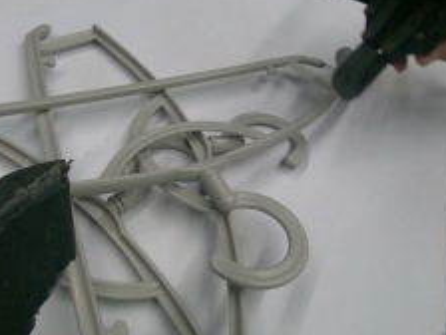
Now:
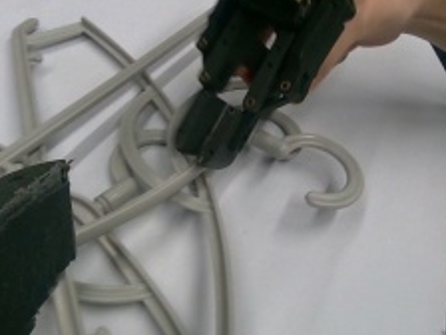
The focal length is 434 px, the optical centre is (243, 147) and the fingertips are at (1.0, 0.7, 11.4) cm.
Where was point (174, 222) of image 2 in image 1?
[187, 223]
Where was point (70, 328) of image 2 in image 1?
[89, 321]
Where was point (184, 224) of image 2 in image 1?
[197, 225]
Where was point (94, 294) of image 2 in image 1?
[110, 290]
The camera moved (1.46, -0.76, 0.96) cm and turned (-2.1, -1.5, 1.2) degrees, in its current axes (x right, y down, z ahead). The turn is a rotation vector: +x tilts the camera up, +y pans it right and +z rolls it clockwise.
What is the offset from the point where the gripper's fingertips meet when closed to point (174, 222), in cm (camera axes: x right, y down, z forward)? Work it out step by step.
Match in image 1: (187, 223)
Lens distortion: small
Corrected for the turn = (187, 223) rotated by (2.1, 1.5, -1.2) degrees = (200, 208)
Shift in x = 200 - 174 = 26 px
Pixels from centre = 200 - 243 = -43 px
Depth = (focal length × move right - pixels from centre × move ahead) / shift = (434 × 1.46 - (-43) × 0.96) / 26 = (633.64 - (-41.28)) / 26 = 674.92 / 26 = 26.0 cm
Right of the camera = (x - centre x) × depth / focal length = (174 - 243) × 26.0 / 434 = -4.1 cm
Down from the camera = (y - centre y) × depth / focal length = (222 - 147) × 26.0 / 434 = 4.5 cm
Offset = (right, down, depth) - fingertips = (-4.1, 4.5, 26.0) - (1.0, 0.7, 11.4) = (-5.1, 3.8, 14.6) cm
Between the fingers? no
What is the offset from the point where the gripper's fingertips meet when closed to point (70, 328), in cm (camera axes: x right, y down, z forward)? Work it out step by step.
Match in image 1: (89, 321)
Lens distortion: small
Corrected for the turn = (89, 321) rotated by (2.1, 1.5, -1.2) degrees = (107, 304)
Shift in x = 107 - 70 = 37 px
Pixels from centre = 107 - 243 = -136 px
Depth = (focal length × move right - pixels from centre × move ahead) / shift = (434 × 1.46 - (-136) × 0.96) / 37 = (633.64 - (-130.56)) / 37 = 764.2 / 37 = 20.7 cm
Right of the camera = (x - centre x) × depth / focal length = (70 - 243) × 20.7 / 434 = -8.3 cm
Down from the camera = (y - centre y) × depth / focal length = (328 - 147) × 20.7 / 434 = 8.6 cm
Offset = (right, down, depth) - fingertips = (-8.3, 8.6, 20.7) - (1.0, 0.7, 11.4) = (-9.3, 7.9, 9.3) cm
Between the fingers? no
